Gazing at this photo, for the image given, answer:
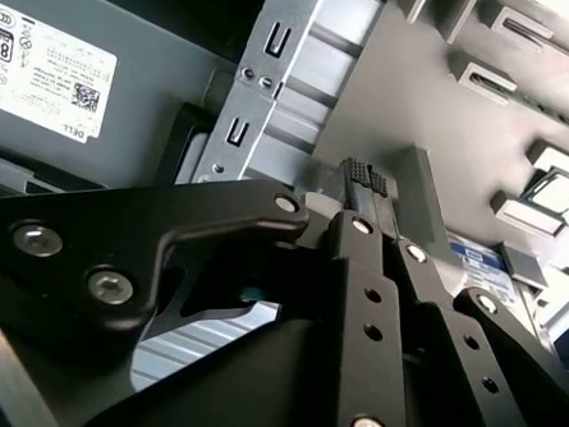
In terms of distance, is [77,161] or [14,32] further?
[77,161]

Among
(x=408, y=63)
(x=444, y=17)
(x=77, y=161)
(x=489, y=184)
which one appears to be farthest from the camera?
(x=489, y=184)

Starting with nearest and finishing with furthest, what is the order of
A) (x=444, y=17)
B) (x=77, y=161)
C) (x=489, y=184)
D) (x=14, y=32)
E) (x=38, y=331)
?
(x=38, y=331) → (x=14, y=32) → (x=77, y=161) → (x=444, y=17) → (x=489, y=184)

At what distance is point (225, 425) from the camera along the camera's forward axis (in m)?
0.07

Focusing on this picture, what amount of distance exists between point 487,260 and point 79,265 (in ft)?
1.18

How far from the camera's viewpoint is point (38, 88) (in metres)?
0.21

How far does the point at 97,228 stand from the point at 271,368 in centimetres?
3.6

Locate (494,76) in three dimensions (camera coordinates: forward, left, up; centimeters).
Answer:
(31.6, -13.5, 8.8)

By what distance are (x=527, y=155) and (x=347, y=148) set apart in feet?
0.43

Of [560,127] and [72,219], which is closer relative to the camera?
[72,219]

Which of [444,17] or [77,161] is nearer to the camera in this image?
[77,161]

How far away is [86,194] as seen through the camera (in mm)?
90

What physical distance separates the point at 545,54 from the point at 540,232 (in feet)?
0.45

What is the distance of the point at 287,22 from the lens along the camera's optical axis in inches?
6.68

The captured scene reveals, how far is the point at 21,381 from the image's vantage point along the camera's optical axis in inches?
2.76

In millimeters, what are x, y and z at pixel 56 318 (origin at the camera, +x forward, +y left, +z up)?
(69, 30, -14)

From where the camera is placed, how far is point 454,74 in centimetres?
32.4

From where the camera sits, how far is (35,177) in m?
0.22

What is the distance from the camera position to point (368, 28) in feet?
1.09

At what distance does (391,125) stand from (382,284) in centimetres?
27.8

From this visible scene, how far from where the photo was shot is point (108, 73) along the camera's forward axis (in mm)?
203

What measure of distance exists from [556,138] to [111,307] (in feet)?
1.18

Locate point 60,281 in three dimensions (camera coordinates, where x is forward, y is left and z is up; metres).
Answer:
(0.072, 0.031, -0.009)
